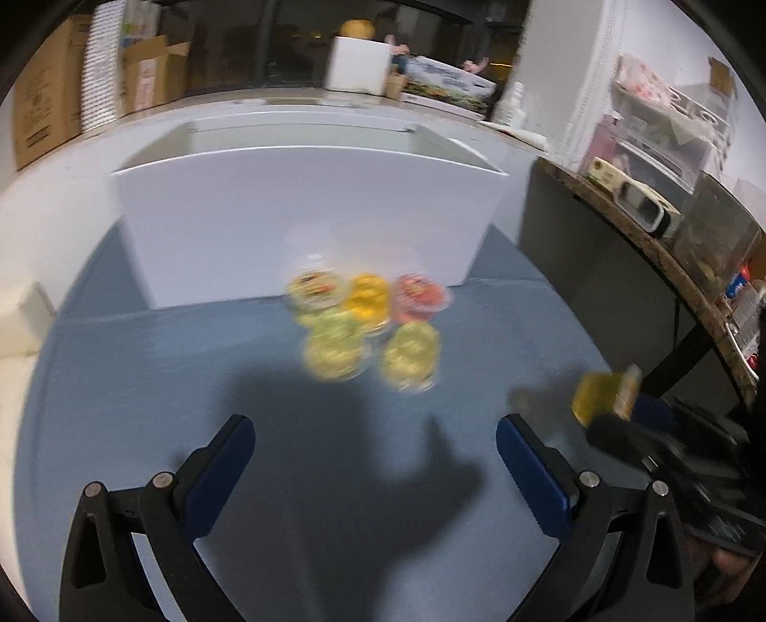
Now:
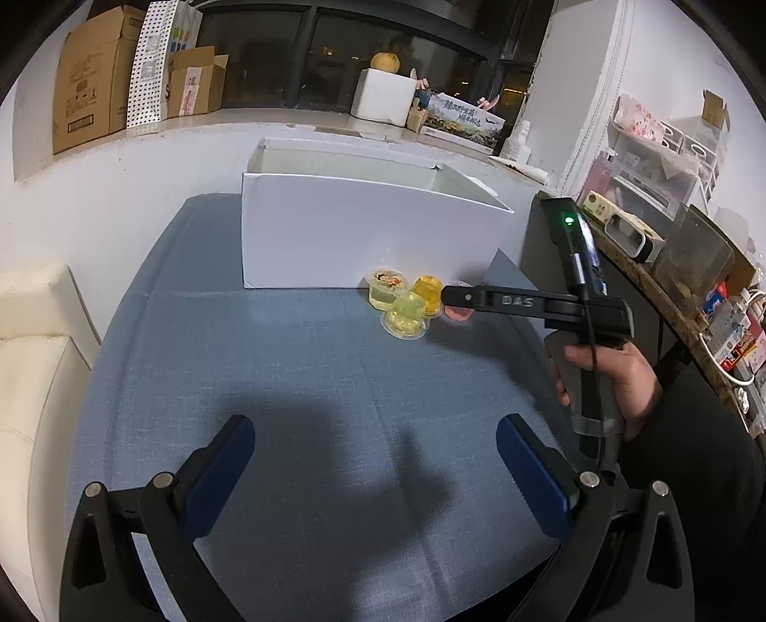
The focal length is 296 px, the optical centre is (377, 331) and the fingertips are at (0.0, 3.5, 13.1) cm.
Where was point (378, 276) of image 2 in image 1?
[304, 281]
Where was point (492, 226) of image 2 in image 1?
[479, 193]
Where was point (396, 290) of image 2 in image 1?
[321, 301]
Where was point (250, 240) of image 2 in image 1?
[142, 248]
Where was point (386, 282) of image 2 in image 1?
[312, 289]
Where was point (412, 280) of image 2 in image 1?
[349, 282]
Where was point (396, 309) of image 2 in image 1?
[319, 328]
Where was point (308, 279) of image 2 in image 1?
[222, 288]
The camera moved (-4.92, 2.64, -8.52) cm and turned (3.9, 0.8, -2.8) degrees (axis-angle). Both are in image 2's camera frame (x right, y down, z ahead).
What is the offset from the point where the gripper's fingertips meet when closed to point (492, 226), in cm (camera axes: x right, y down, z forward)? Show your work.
Same point in image 1: (479, 193)
Lens distortion: too large to triangulate
Depth ≈ 29.4 cm
Right of the camera ≈ 12.7 cm
Down from the camera ≈ -11.6 cm
From the fingertips = (right, down, depth) - fingertips = (12.7, -11.6, 29.4) - (0.0, 3.5, 13.1) = (12.7, -15.1, 16.3) cm
Between the fingers? no
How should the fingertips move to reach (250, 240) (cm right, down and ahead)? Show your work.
Same point in image 1: (142, 248)
Lens distortion: too large to triangulate
Depth ≈ 23.8 cm
Right of the camera ≈ -11.4 cm
Down from the camera ≈ -8.1 cm
From the fingertips = (right, down, depth) - fingertips = (-11.4, -8.1, 23.8) - (0.0, 3.5, 13.1) = (-11.4, -11.6, 10.7) cm
Between the fingers? no
